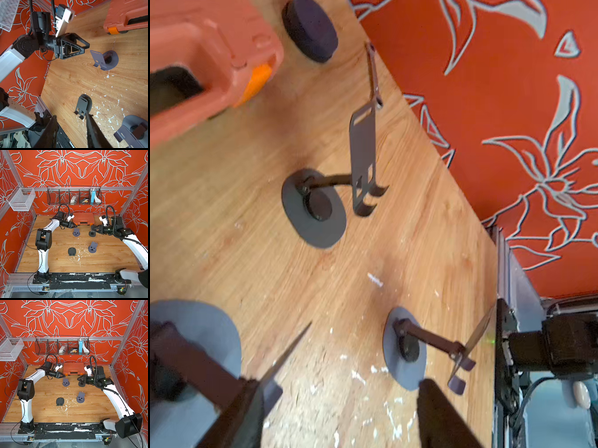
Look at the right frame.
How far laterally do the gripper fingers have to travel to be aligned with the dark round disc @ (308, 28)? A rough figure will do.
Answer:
Around 4 cm to the left.
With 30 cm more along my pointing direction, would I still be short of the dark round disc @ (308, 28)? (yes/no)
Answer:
yes
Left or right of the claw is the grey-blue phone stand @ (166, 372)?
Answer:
I'd say left.
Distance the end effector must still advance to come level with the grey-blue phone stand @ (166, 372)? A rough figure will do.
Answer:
About 6 cm, forward only.
